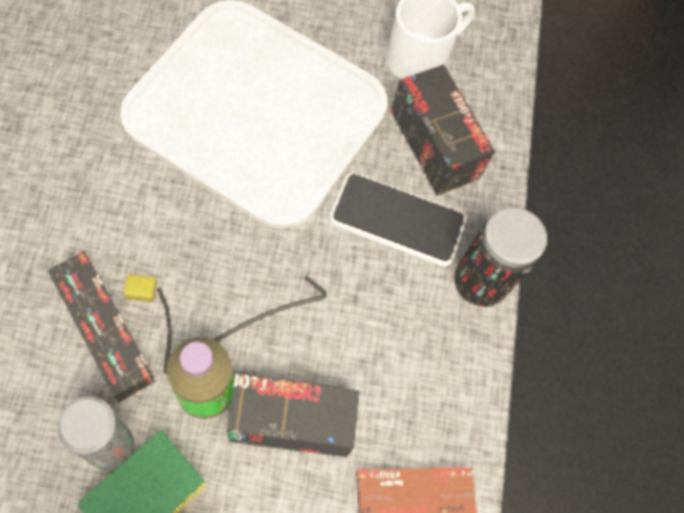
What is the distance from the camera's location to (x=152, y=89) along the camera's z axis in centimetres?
101.1

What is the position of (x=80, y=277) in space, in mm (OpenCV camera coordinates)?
(-294, 24, 874)

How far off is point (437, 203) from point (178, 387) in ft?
1.310

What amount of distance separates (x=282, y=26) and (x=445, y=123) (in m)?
0.273

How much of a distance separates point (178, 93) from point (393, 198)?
0.310m

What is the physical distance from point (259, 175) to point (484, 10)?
1.331ft

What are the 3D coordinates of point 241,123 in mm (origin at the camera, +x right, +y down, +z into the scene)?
(-128, -170, 1005)

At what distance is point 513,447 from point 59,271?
111.5cm

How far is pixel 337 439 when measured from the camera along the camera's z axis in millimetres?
799

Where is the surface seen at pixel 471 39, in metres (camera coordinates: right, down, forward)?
(0.176, -0.295, 1.090)

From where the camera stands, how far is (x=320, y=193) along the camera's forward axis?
0.968 metres

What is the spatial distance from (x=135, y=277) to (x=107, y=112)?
0.785 feet

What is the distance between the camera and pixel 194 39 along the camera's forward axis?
41.16 inches

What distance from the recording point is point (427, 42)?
3.202 feet

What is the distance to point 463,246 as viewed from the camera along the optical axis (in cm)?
97.5

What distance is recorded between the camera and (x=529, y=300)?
1.804 meters

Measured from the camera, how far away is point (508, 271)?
32.75 inches

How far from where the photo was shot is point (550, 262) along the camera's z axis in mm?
1843
